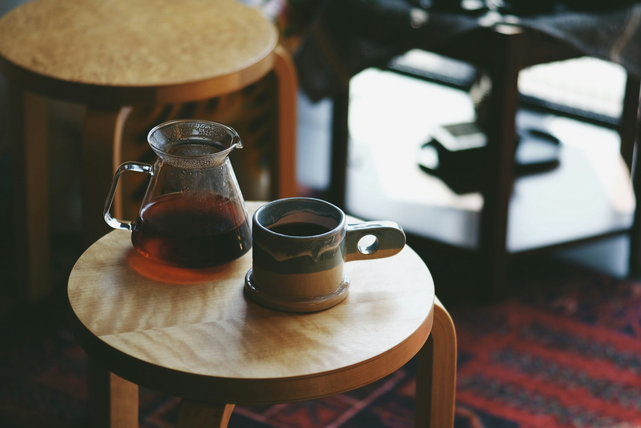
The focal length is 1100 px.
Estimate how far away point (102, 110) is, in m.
1.457
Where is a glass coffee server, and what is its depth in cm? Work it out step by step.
Location: (189, 198)
Edges: (186, 267), (190, 119)
Apparent size = √((190 - 186)² + (267 - 119)²) = 148 px
Actual size ≈ 15.3 cm
Depth = focal length × actual size / apparent size = 1100 × 15.3 / 148 = 113.7 cm
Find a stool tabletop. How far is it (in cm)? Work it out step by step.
Location: (242, 330)
Edges: (73, 317), (427, 335)
Apparent size = √((427 - 73)² + (335 - 317)²) = 354 px
Actual size ≈ 34.4 cm
Depth = focal length × actual size / apparent size = 1100 × 34.4 / 354 = 106.9 cm
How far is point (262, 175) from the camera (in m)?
2.130
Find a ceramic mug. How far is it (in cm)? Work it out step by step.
Location: (310, 253)
Edges: (247, 272), (401, 228)
Apparent size = √((401 - 247)² + (272 - 228)²) = 160 px
Actual size ≈ 15.9 cm
Depth = focal length × actual size / apparent size = 1100 × 15.9 / 160 = 109.3 cm
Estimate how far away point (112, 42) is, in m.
1.555
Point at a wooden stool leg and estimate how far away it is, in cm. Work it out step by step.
Location: (29, 194)
Edges: (25, 92), (33, 301)
Apparent size = √((33 - 25)² + (301 - 92)²) = 209 px
Actual size ≈ 34.4 cm
Depth = focal length × actual size / apparent size = 1100 × 34.4 / 209 = 181.1 cm
